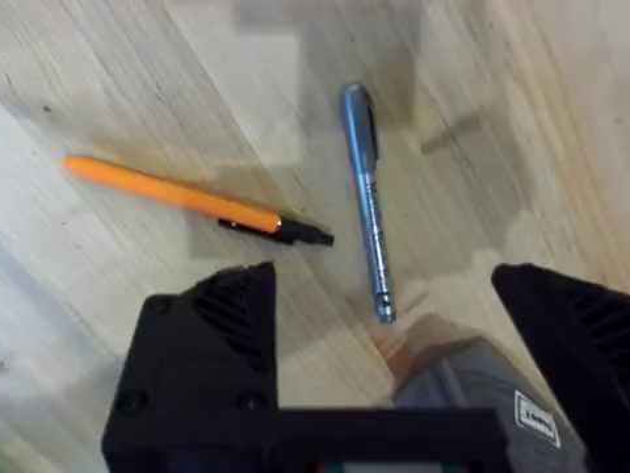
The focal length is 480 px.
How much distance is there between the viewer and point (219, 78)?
0.23 meters

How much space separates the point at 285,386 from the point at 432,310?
107 mm

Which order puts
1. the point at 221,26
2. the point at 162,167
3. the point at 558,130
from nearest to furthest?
the point at 221,26 < the point at 162,167 < the point at 558,130

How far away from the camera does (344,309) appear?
0.30 meters

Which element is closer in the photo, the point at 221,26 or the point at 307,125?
the point at 221,26

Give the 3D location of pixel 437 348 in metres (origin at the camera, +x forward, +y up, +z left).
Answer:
(0.319, -0.074, -0.080)

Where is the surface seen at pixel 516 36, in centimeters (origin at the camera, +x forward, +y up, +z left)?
(24.8, 10.0, -10.0)

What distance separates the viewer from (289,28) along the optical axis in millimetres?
229

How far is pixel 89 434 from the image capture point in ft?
1.00

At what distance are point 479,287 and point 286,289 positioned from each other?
4.73 inches

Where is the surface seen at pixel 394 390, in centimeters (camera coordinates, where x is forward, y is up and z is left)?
(32.8, -10.4, -5.3)

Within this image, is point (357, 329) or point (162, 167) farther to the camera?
point (357, 329)

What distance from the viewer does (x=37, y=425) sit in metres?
0.29

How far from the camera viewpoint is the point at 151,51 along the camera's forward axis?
8.76 inches

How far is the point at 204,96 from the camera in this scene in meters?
0.23

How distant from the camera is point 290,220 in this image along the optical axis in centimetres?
26.2

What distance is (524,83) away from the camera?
258 millimetres

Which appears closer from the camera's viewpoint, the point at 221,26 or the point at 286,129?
the point at 221,26

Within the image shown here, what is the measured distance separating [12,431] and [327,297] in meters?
0.22

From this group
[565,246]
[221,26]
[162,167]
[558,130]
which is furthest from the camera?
[565,246]

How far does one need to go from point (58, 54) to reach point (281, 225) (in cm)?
13.6

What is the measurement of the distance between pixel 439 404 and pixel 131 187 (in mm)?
211

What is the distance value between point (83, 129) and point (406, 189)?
17.3 cm
